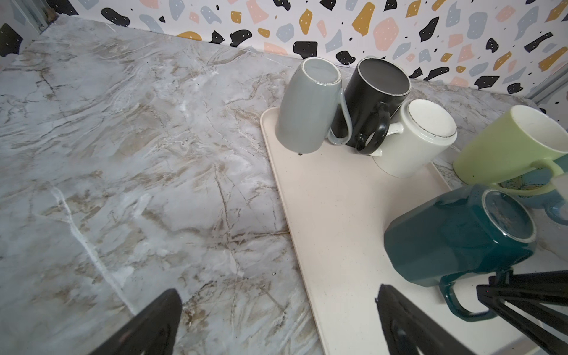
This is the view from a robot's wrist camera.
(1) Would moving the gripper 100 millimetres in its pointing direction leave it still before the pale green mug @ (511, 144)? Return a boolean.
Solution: true
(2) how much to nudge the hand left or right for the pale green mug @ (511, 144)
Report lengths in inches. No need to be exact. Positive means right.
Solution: 12
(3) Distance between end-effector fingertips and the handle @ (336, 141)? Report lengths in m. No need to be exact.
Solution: 0.26
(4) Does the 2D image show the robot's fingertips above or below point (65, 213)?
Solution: below
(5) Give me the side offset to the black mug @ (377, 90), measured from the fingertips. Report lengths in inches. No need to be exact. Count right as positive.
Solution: 5
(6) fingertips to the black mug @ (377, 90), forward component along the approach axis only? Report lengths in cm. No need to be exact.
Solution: 21
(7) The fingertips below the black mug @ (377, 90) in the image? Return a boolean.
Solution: true
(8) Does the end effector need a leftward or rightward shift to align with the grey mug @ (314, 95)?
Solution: right
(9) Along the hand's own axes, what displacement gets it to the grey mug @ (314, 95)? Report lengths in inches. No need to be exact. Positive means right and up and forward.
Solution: [2, 3, 8]
